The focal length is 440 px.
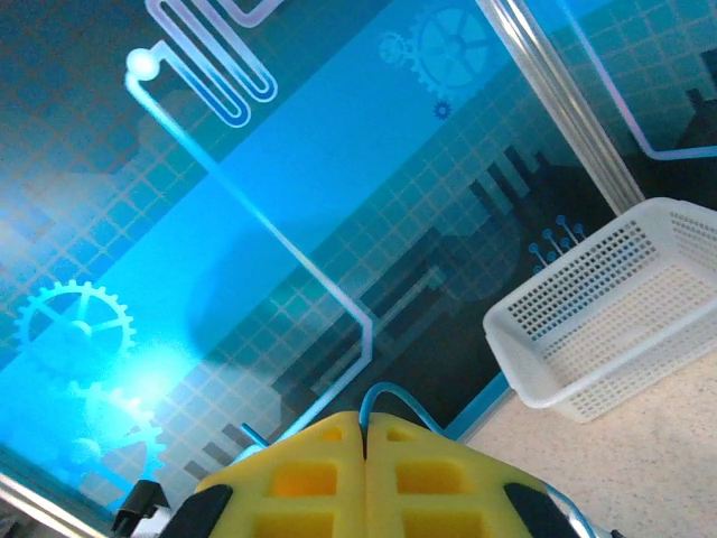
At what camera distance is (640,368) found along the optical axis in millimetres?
547

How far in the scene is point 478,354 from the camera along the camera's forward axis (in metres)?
0.803

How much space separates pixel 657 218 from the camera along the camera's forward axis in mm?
689

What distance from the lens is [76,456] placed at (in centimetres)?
66.1

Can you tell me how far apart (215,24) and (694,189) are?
2.515ft

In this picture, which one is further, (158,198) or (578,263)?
(578,263)

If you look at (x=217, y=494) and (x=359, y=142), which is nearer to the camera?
(x=217, y=494)

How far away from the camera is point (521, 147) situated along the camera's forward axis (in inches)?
29.53

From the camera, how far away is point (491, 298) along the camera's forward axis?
2.586 ft

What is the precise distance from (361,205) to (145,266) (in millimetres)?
336

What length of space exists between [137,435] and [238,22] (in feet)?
2.073

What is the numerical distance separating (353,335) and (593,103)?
1.808ft

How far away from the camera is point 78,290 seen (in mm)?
621

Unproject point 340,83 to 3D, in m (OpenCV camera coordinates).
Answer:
(-0.030, -0.286, 0.657)

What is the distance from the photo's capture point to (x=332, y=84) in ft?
2.149

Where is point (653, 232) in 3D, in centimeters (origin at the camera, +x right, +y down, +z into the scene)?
(47.5, -6.6, 70.3)

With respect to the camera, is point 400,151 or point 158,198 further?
point 400,151
